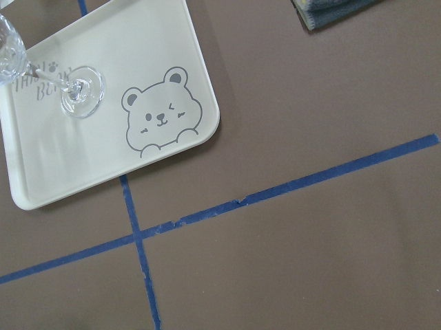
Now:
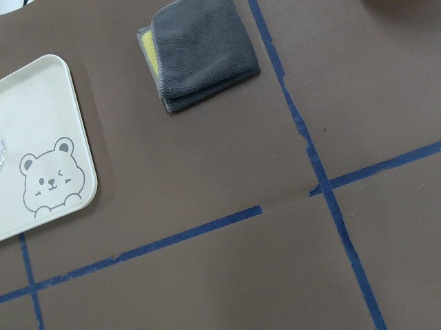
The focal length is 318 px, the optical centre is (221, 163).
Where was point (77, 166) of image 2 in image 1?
[192, 98]
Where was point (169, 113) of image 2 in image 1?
[309, 31]
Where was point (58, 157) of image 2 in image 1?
[168, 89]
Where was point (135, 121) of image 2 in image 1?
[264, 44]
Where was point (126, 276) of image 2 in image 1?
[255, 221]
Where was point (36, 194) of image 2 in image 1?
[142, 131]
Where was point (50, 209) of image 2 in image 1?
[159, 147]
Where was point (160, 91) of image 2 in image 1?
[306, 0]
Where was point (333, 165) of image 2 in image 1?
out of view
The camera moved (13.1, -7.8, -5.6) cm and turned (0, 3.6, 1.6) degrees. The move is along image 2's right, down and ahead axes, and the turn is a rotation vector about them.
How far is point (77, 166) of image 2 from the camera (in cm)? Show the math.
Match in image 1: (192, 98)
Lens distortion: small
With the camera's turn undone = (192, 98) rotated by (0, -3.6, -1.6) degrees = (170, 99)
Parallax in x = 170 - 77 = 93 px
Pixels from centre = 170 - 221 = -51 px
Depth = (focal length * move right - pixels from centre * move ahead) / parallax = (318 * 13.1 - (-51) * (-5.6)) / 93 = (4165.8 - 285.6) / 93 = 3880.2 / 93 = 41.7 cm
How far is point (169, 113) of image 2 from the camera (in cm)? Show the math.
Match in image 1: (309, 31)
Lens distortion: small
With the camera's turn undone = (309, 31) rotated by (0, -3.6, -1.6) degrees = (284, 31)
Parallax in x = 284 - 169 = 115 px
Pixels from centre = 284 - 221 = 63 px
Depth = (focal length * move right - pixels from centre * move ahead) / parallax = (318 * 13.1 - 63 * (-5.6)) / 115 = (4165.8 - (-352.8)) / 115 = 4518.6 / 115 = 39.3 cm
